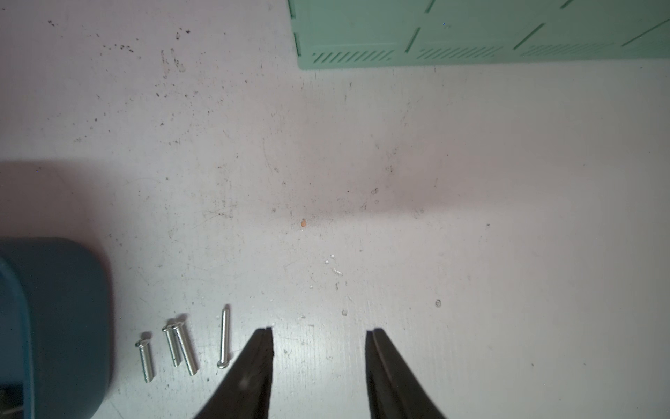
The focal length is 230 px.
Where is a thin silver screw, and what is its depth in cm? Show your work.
Location: (143, 344)
Edges: (141, 339), (147, 382)
Apparent span = √((147 - 141)² + (382 - 339)²) = 43 px
Physical span ≈ 3.5 cm
Depth = focal length · physical span / apparent span = 230 · 3.5 / 43 = 18.7 cm
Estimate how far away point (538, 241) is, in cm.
19.6
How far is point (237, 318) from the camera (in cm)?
19.7
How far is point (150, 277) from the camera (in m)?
0.198
